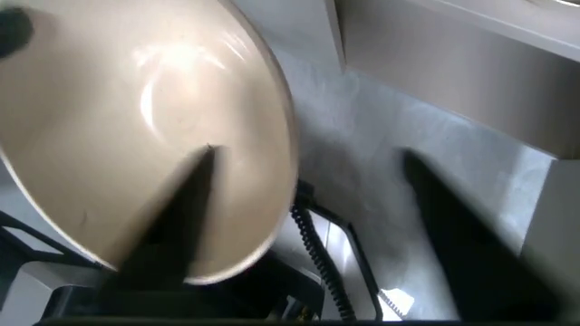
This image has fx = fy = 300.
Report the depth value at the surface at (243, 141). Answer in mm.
154 mm, roughly.
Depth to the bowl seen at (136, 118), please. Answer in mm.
Somewhere near 163 mm.
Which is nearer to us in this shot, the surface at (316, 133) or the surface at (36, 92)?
That would be the surface at (36, 92).
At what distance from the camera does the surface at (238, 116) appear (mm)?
That's 152 mm.
